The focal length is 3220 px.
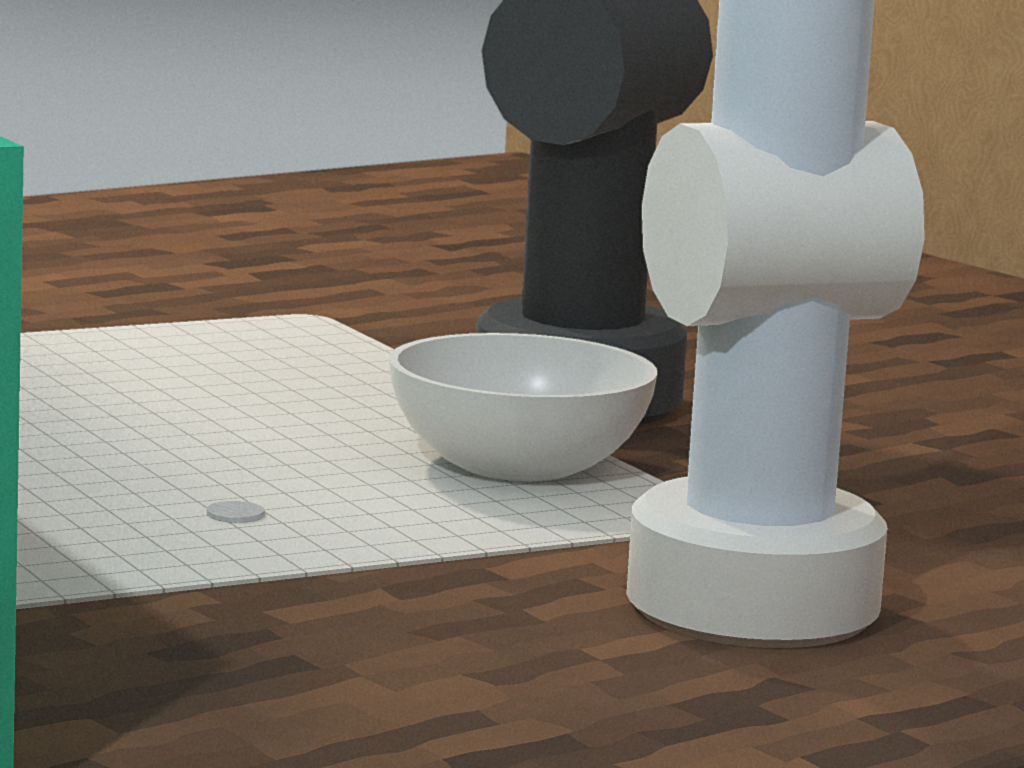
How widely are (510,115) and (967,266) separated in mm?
426

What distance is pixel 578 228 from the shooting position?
1222 mm

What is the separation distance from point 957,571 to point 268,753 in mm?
295

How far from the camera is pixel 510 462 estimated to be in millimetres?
1129

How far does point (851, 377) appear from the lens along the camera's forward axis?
1335 millimetres

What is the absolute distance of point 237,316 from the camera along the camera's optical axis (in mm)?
1384

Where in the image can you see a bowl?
(521, 420)

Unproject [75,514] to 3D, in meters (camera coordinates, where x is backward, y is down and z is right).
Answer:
(-1.077, 0.044, -0.146)

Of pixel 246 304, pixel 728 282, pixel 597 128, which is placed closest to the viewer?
pixel 728 282

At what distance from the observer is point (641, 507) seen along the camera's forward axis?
39.57 inches

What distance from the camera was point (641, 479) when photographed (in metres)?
1.158

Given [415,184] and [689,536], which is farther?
[415,184]

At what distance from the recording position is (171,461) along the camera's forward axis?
1.148 metres

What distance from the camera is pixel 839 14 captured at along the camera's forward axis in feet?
3.126

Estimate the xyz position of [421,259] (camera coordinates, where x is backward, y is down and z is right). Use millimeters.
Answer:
(-1522, -59, -43)

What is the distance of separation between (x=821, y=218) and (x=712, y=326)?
50mm

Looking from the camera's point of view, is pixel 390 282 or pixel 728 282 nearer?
pixel 728 282

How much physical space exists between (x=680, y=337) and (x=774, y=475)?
0.860 ft
